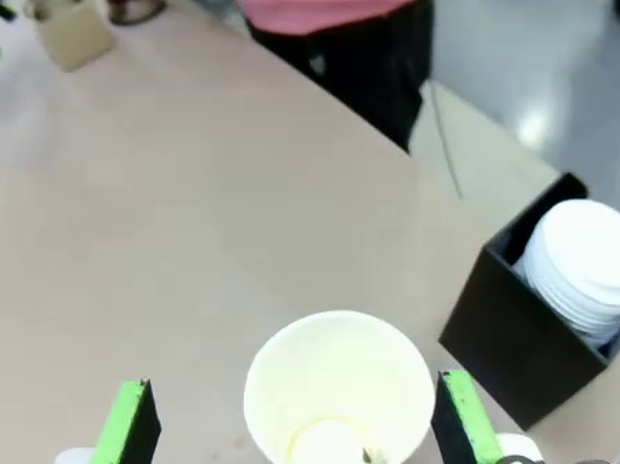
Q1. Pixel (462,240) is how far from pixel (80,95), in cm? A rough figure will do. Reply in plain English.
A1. Going straight from pixel (80,95) to pixel (462,240) covers 52 cm.

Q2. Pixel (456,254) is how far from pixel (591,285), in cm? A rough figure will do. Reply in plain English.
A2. Going straight from pixel (591,285) to pixel (456,254) covers 19 cm.

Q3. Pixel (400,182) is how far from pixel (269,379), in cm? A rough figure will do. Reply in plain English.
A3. Going straight from pixel (269,379) to pixel (400,182) covers 32 cm.

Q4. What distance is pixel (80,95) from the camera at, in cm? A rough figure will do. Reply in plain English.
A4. Looking through the camera, pixel (80,95) is about 62 cm away.

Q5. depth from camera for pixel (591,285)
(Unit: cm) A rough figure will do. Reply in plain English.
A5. Pixel (591,285) appears at a camera distance of 28 cm.

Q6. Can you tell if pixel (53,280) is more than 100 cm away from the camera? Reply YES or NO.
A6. NO

